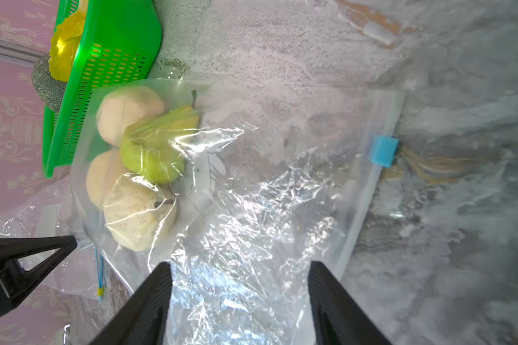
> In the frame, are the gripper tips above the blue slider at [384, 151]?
No.
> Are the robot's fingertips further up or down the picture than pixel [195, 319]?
In the picture, the robot's fingertips appear further up.
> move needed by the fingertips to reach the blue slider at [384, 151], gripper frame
The fingertips will meet the blue slider at [384, 151] after a gripper-frame move of 7.8 centimetres right, 2.9 centimetres up and 4.8 centimetres forward.
